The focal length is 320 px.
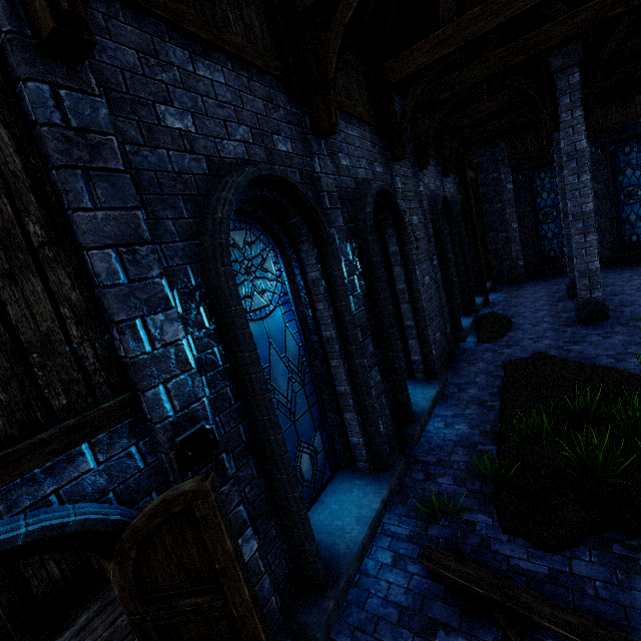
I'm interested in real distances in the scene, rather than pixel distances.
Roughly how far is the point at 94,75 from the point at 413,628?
17.6 feet

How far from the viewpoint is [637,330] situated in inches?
321

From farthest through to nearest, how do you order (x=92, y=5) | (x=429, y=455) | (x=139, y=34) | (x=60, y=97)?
(x=429, y=455)
(x=139, y=34)
(x=92, y=5)
(x=60, y=97)

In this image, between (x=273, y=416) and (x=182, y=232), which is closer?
(x=182, y=232)

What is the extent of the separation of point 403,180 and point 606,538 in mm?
6923

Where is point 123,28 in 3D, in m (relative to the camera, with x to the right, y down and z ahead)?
(-1.46, -2.16, 2.38)

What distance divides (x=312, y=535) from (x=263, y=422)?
1.25m

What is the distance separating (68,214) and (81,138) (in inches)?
19.2

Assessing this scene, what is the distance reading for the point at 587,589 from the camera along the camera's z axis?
3.13 metres

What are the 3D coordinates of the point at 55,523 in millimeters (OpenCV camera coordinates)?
(-1436, 1099, 1737)

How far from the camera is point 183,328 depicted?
2.51m

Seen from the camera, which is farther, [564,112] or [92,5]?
[564,112]

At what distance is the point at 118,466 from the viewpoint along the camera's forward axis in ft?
6.98

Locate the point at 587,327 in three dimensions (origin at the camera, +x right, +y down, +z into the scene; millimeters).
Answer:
(7606, 186, 9133)

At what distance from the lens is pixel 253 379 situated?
2.75 meters

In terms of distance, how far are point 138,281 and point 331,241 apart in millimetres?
2329

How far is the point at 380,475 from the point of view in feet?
14.8

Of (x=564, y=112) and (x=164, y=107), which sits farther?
(x=564, y=112)

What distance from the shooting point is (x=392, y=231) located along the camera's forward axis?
6383 mm

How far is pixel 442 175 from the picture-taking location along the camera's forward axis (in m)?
10.6

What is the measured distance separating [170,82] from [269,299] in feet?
7.29

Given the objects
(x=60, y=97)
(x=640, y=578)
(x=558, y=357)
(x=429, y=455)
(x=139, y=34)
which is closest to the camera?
(x=60, y=97)

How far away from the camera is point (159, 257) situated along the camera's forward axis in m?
2.41
